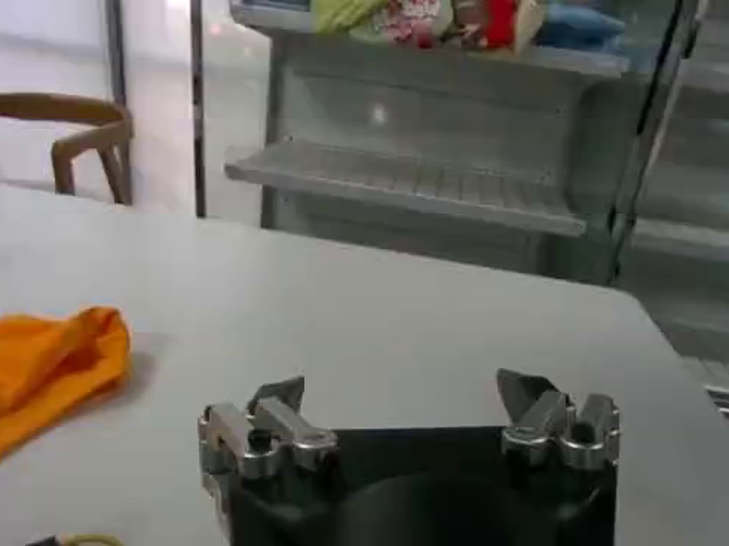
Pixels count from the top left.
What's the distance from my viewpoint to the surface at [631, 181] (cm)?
98.6 cm

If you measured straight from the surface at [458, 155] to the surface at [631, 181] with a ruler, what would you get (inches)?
23.4 in

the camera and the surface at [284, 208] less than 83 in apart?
yep

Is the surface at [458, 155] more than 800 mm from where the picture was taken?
yep

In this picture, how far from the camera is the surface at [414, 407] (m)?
0.374 m

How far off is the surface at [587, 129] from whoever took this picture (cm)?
129.3 cm

